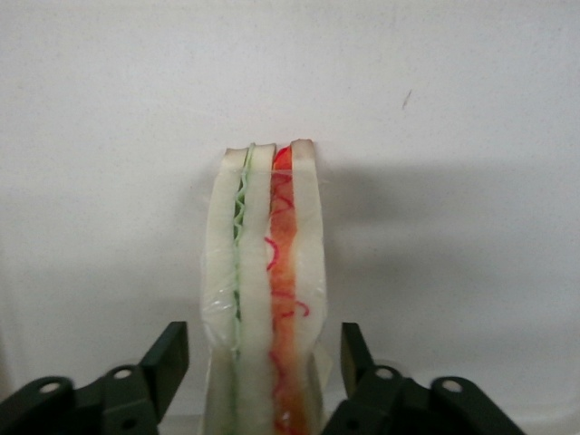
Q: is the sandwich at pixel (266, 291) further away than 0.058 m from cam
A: Yes.
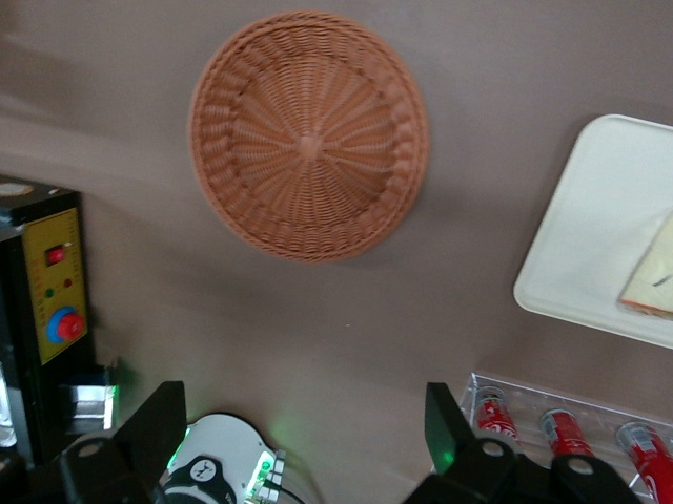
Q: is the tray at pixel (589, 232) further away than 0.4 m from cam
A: Yes.
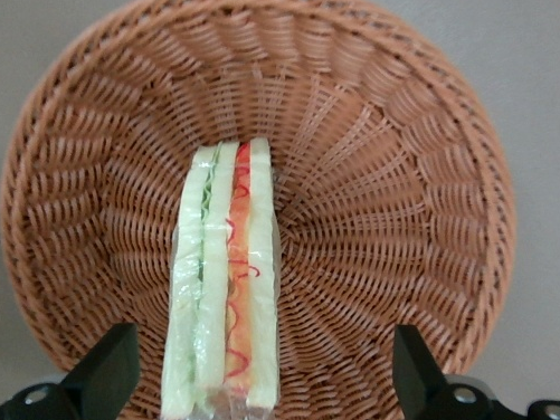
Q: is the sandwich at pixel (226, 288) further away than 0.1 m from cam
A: Yes.
